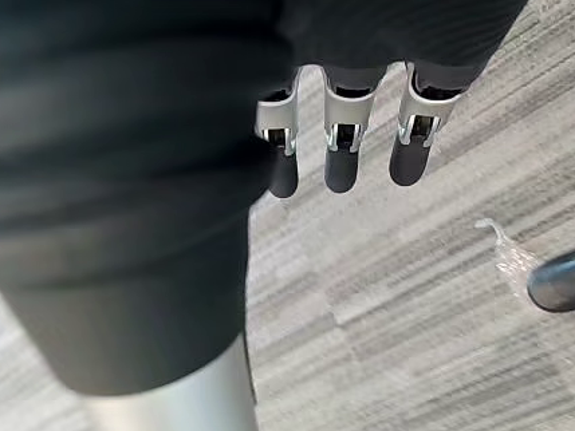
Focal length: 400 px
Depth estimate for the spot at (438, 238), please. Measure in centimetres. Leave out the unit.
56.7
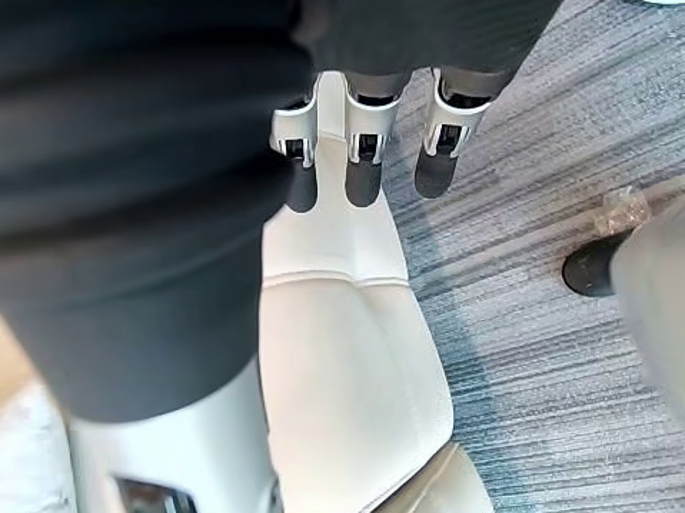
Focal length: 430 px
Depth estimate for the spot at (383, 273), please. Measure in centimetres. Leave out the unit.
46.6
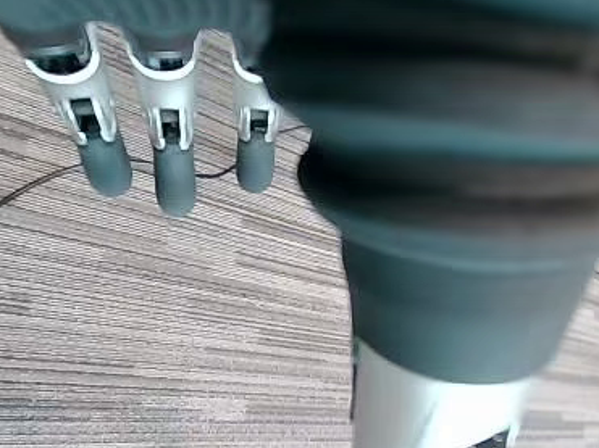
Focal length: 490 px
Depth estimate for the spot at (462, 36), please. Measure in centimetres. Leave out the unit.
6.9
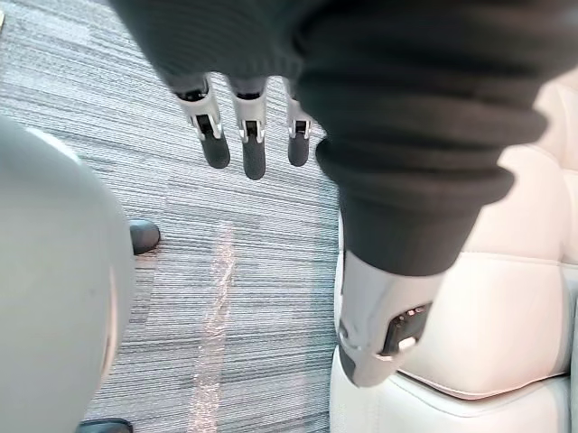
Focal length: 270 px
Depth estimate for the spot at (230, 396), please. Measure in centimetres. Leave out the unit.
56.9
